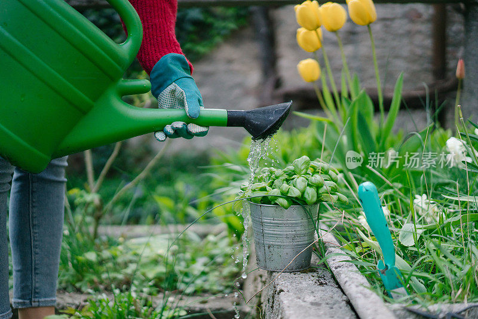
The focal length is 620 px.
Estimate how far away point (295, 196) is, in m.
1.166
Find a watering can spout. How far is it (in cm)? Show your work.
Position in the image: (152, 119)
Edge pixels: (64, 139), (288, 112)
Size in pixels = sqrt((288 - 64)**2 + (139 - 112)**2) = 226 px
Actual size ~ 40.7 cm
Distance from the camera = focal length * actual size / size in pixels = 620 * 40.7 / 226 = 111.7 cm
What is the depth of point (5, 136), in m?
1.027
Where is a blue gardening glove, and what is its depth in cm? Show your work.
Position in the image: (177, 95)
Edge pixels: (167, 54), (186, 138)
Size in pixels = sqrt((186 - 167)**2 + (138 - 54)**2) = 86 px
Actual size ~ 16.4 cm
Distance from the camera = focal length * actual size / size in pixels = 620 * 16.4 / 86 = 118.2 cm
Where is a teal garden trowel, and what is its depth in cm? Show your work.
Position in the image: (382, 239)
Edge pixels: (365, 181), (398, 297)
Size in pixels = sqrt((398 - 365)**2 + (297 - 181)**2) = 121 px
Actual size ~ 20.1 cm
Distance from the camera = focal length * actual size / size in pixels = 620 * 20.1 / 121 = 103.0 cm
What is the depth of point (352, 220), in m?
1.361
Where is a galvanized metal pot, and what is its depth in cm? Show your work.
Position in the image: (283, 236)
Edge pixels: (275, 205), (291, 271)
Size in pixels = sqrt((291 - 275)**2 + (271 - 205)**2) = 68 px
Actual size ~ 13.2 cm
Distance from the camera = focal length * actual size / size in pixels = 620 * 13.2 / 68 = 120.4 cm
